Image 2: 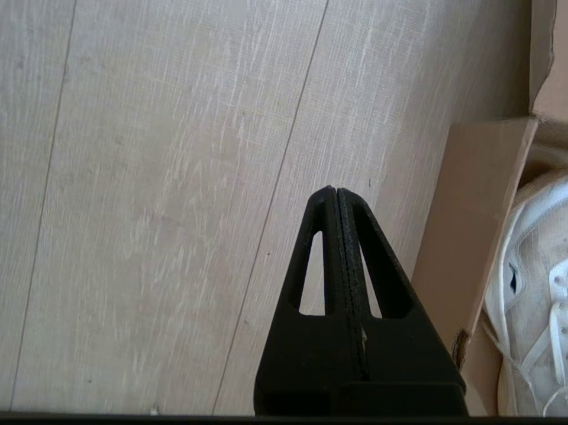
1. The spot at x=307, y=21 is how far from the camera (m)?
0.342
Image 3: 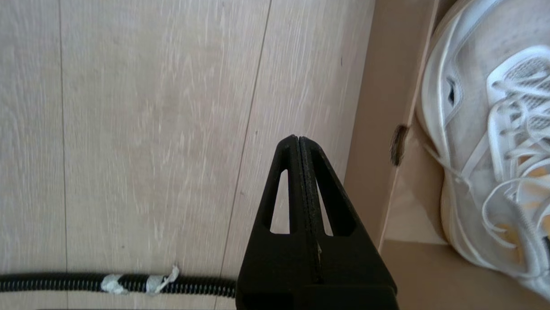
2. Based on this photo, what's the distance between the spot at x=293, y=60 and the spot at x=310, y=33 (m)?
0.031
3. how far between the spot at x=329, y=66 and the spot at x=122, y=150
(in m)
0.251
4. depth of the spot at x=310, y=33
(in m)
0.304
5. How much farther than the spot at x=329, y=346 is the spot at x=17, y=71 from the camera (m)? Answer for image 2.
0.271
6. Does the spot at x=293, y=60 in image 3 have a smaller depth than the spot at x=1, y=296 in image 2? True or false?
True.
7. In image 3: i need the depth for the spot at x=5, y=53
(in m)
0.301
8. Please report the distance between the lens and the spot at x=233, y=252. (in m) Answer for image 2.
0.374
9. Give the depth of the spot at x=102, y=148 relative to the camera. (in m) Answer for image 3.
0.335
